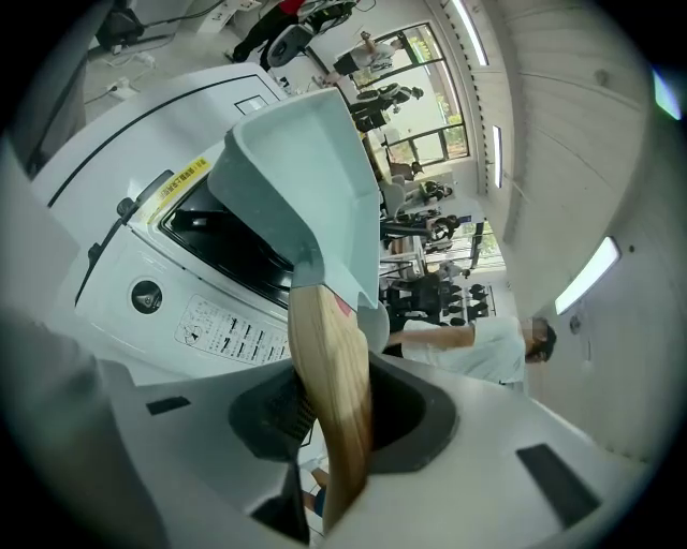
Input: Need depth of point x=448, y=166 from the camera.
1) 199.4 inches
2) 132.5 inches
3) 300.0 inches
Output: 2)
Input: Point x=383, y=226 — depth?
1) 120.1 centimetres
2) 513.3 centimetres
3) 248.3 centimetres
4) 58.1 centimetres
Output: 1)
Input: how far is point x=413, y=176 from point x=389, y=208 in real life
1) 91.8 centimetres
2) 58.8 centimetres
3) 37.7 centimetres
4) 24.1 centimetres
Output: 1)
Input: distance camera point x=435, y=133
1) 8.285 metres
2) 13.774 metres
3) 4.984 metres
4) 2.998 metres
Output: 4)
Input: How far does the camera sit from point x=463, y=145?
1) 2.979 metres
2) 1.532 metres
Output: 1)
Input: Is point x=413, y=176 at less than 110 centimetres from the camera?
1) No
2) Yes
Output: 1)
